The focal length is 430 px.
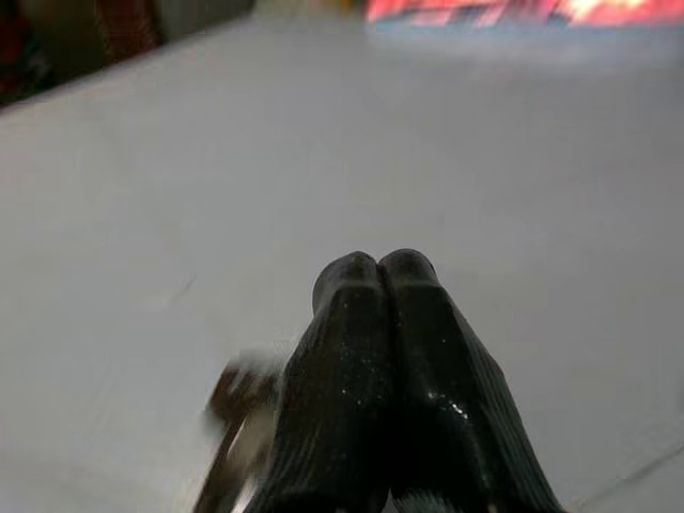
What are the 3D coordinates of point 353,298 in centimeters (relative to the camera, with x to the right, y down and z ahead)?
(0.2, 0.7, 6.6)

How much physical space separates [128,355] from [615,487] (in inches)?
5.20

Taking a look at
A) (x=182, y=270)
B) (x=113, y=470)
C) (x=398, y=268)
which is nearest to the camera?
(x=398, y=268)

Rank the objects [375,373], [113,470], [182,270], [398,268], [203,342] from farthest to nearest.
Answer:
[182,270], [203,342], [113,470], [398,268], [375,373]

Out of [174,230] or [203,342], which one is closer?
[203,342]

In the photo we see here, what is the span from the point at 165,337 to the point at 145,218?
0.087 metres

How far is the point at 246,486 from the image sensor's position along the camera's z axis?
9.5cm

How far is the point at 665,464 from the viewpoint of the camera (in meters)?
0.095

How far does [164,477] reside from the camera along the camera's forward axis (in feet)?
0.324

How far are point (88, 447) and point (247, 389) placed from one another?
4.2 cm

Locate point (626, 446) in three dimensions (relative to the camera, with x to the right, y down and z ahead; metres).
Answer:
(0.065, 0.044, 0.097)

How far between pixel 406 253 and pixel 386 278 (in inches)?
0.59

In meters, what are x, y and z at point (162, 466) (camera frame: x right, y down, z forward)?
(-0.041, 0.050, 0.101)

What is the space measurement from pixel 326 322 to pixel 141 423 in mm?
77

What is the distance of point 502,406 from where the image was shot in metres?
0.061

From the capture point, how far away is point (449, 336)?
62 millimetres

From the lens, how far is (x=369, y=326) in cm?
6.3

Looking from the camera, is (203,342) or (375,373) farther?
(203,342)

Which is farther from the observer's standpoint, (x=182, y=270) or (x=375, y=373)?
(x=182, y=270)

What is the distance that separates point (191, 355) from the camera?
0.128m

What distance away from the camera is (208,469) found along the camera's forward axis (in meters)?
0.099

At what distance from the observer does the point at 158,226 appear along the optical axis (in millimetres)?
198
